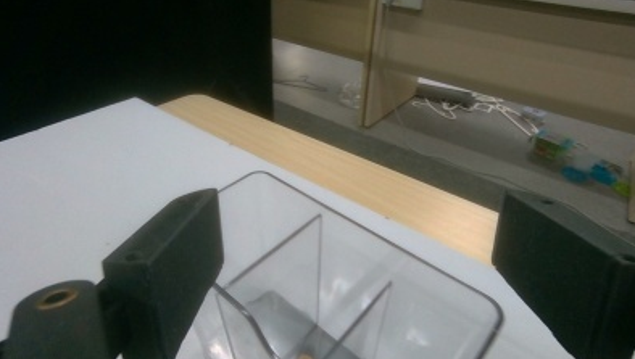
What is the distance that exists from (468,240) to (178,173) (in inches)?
11.25

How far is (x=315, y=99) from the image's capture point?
2059 mm

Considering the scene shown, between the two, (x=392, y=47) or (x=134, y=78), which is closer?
(x=134, y=78)

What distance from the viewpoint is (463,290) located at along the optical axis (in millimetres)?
129

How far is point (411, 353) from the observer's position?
6.62 inches

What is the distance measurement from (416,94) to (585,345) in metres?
2.19

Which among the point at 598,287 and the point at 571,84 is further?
the point at 571,84

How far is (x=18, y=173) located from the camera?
1.135 feet

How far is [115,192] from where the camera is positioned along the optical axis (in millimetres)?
327

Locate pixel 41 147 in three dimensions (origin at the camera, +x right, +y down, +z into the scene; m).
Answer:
(-0.298, -0.035, 0.383)

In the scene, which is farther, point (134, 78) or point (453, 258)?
point (134, 78)

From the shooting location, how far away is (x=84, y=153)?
376mm

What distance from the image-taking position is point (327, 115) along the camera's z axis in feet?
6.27

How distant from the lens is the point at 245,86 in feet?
4.43

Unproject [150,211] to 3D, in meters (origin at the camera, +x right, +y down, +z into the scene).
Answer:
(-0.145, 0.028, 0.307)

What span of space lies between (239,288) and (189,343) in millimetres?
106

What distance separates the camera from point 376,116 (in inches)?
71.42

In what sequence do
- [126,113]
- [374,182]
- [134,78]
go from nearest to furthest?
1. [374,182]
2. [126,113]
3. [134,78]

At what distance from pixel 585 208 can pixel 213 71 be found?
1532mm

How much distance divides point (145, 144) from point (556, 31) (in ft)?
4.36

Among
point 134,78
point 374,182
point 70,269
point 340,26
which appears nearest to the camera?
point 70,269

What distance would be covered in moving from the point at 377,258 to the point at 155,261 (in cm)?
10.7

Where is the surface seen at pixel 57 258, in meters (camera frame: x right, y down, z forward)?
(-0.194, 0.059, 0.264)
